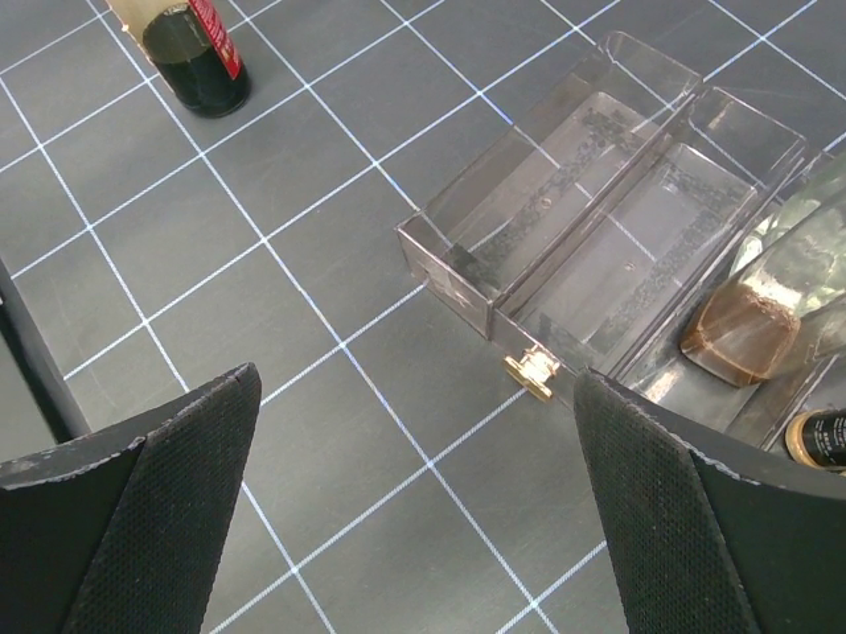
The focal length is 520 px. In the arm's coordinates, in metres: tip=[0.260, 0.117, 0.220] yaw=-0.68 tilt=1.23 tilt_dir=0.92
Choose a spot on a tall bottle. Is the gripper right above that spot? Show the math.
Tall bottle: at (183, 36)
Where the gripper would land: (438, 453)
Offset right in the picture ≈ -0.183 m
Offset up in the picture ≈ 0.283 m
Picture right, in the arm's axes = (cos(yaw), sin(yaw)) = (cos(-0.68), sin(-0.68)) = (0.778, -0.629)
Picture up, in the arm's axes = (-sin(yaw), cos(yaw)) = (0.629, 0.778)
Move = offset right × picture right + offset up × picture up = -0.183 × (0.778, -0.629) + 0.283 × (0.629, 0.778) = (0.036, 0.335) m
New position = tip + move = (0.260, 0.117) + (0.036, 0.335) = (0.296, 0.452) m
Distance to move = √(0.036² + 0.335²) = 0.337 m
Lined up (within 0.02 m)? 0.337 ≥ 0.02, so no
